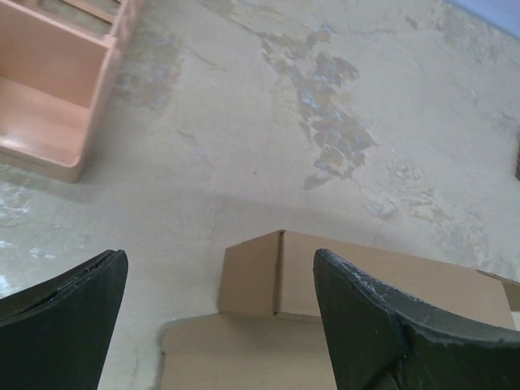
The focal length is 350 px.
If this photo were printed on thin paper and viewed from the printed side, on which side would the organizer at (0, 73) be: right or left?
left

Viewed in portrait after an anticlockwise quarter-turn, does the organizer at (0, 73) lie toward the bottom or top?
bottom

